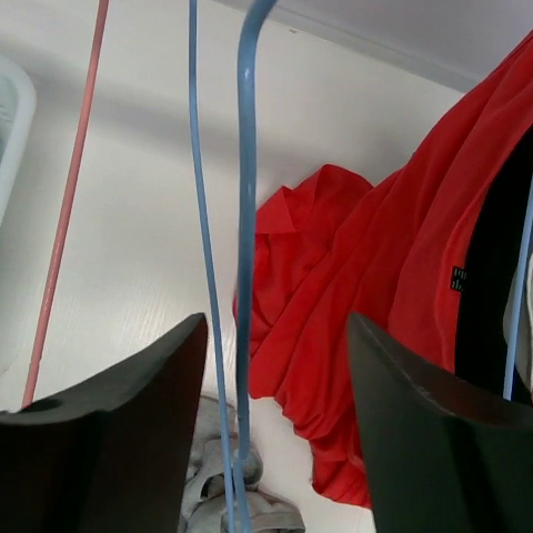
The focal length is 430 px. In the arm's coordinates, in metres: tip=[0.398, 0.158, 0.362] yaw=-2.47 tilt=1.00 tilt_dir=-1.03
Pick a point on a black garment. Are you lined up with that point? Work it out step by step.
Black garment: at (491, 260)
Spot straight below the gripper: (219, 319)
Error right in the image ≈ 0.155 m
Error up in the image ≈ 0.038 m
Image right, in the arm's axes = (cos(yaw), sin(yaw)) = (cos(-2.47), sin(-2.47)) = (-0.783, -0.622)
Image up, in the arm's axes = (-sin(yaw), cos(yaw)) = (0.622, -0.783)
Move = error right × image right + error up × image up = 0.155 × (-0.783, -0.622) + 0.038 × (0.622, -0.783) = (-0.098, -0.126) m
Goal = tip + move = (0.398, 0.158) + (-0.098, -0.126) = (0.300, 0.032) m
Distance to move = √((-0.098)² + (-0.126)²) = 0.160 m
Lined up (within 0.02 m)? 0.160 ≥ 0.02, so no
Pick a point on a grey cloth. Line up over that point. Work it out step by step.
Grey cloth: at (204, 513)
Spot straight below the gripper: (219, 319)
Error right in the image ≈ -0.015 m
Error up in the image ≈ -0.190 m
Image right, in the arm's axes = (cos(yaw), sin(yaw)) = (cos(-2.47), sin(-2.47)) = (-0.783, -0.622)
Image up, in the arm's axes = (-sin(yaw), cos(yaw)) = (0.622, -0.783)
Move = error right × image right + error up × image up = -0.015 × (-0.783, -0.622) + (-0.190) × (0.622, -0.783) = (-0.106, 0.158) m
Goal = tip + move = (0.398, 0.158) + (-0.106, 0.158) = (0.292, 0.316) m
Distance to move = √((-0.106)² + 0.158²) = 0.190 m
Lined up to begin with (within 0.02 m)? 0.190 ≥ 0.02, so no
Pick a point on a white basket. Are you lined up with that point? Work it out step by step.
White basket: at (4, 83)
Spot straight below the gripper: (219, 319)
Error right in the image ≈ -0.195 m
Error up in the image ≈ 0.205 m
Image right, in the arm's axes = (cos(yaw), sin(yaw)) = (cos(-2.47), sin(-2.47)) = (-0.783, -0.622)
Image up, in the arm's axes = (-sin(yaw), cos(yaw)) = (0.622, -0.783)
Move = error right × image right + error up × image up = -0.195 × (-0.783, -0.622) + 0.205 × (0.622, -0.783) = (0.280, -0.039) m
Goal = tip + move = (0.398, 0.158) + (0.280, -0.039) = (0.678, 0.119) m
Distance to move = √(0.280² + (-0.039)²) = 0.283 m
Lined up (within 0.02 m)? 0.283 ≥ 0.02, so no
